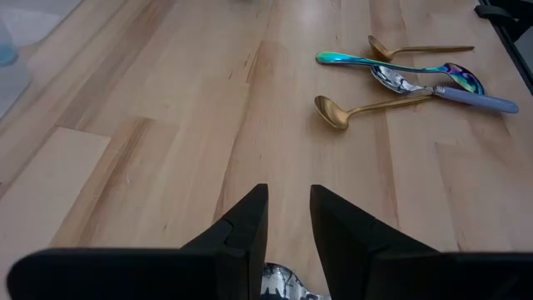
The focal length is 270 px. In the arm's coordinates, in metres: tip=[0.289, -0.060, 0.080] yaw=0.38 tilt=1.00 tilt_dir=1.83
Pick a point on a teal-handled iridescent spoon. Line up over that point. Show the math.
Teal-handled iridescent spoon: at (461, 75)
Where the gripper would land: (261, 258)
Gap right in the picture ≈ 0.220 m
Gap up in the picture ≈ 0.198 m
Picture right, in the arm's axes = (cos(yaw), sin(yaw)) = (cos(0.38), sin(0.38)) = (0.929, 0.371)
Picture up, in the arm's axes = (-sin(yaw), cos(yaw)) = (-0.371, 0.929)
Move = gap right × picture right + gap up × picture up = 0.220 × (0.929, 0.371) + 0.198 × (-0.371, 0.929) = (0.131, 0.266) m
New position = tip + move = (0.289, -0.060) + (0.131, 0.266) = (0.420, 0.206) m
Distance to move = √(0.131² + 0.266²) = 0.297 m
Lined up already (within 0.02 m)? 0.297 ≥ 0.02, so no
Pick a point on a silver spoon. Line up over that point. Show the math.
Silver spoon: at (387, 76)
Where the gripper would land: (261, 258)
Gap right in the picture ≈ 0.129 m
Gap up in the picture ≈ 0.184 m
Picture right, in the arm's axes = (cos(yaw), sin(yaw)) = (cos(0.38), sin(0.38)) = (0.929, 0.371)
Picture up, in the arm's axes = (-sin(yaw), cos(yaw)) = (-0.371, 0.929)
Move = gap right × picture right + gap up × picture up = 0.129 × (0.929, 0.371) + 0.184 × (-0.371, 0.929) = (0.052, 0.219) m
New position = tip + move = (0.289, -0.060) + (0.052, 0.219) = (0.341, 0.159) m
Distance to move = √(0.052² + 0.219²) = 0.225 m
Lined up already (within 0.02 m)? 0.225 ≥ 0.02, so no
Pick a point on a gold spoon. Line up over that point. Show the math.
Gold spoon: at (384, 54)
Where the gripper would land: (261, 258)
Gap right in the picture ≈ 0.137 m
Gap up in the picture ≈ 0.227 m
Picture right, in the arm's axes = (cos(yaw), sin(yaw)) = (cos(0.38), sin(0.38)) = (0.929, 0.371)
Picture up, in the arm's axes = (-sin(yaw), cos(yaw)) = (-0.371, 0.929)
Move = gap right × picture right + gap up × picture up = 0.137 × (0.929, 0.371) + 0.227 × (-0.371, 0.929) = (0.043, 0.262) m
New position = tip + move = (0.289, -0.060) + (0.043, 0.262) = (0.332, 0.202) m
Distance to move = √(0.043² + 0.262²) = 0.266 m
Lined up already (within 0.02 m)? 0.266 ≥ 0.02, so no
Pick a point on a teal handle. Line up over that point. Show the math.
Teal handle: at (328, 57)
Where the gripper would land: (261, 258)
Gap right in the picture ≈ 0.069 m
Gap up in the picture ≈ 0.209 m
Picture right, in the arm's axes = (cos(yaw), sin(yaw)) = (cos(0.38), sin(0.38)) = (0.929, 0.371)
Picture up, in the arm's axes = (-sin(yaw), cos(yaw)) = (-0.371, 0.929)
Move = gap right × picture right + gap up × picture up = 0.069 × (0.929, 0.371) + 0.209 × (-0.371, 0.929) = (-0.013, 0.220) m
New position = tip + move = (0.289, -0.060) + (-0.013, 0.220) = (0.276, 0.160) m
Distance to move = √((-0.013)² + 0.220²) = 0.220 m
Lined up already (within 0.02 m)? 0.220 ≥ 0.02, so no
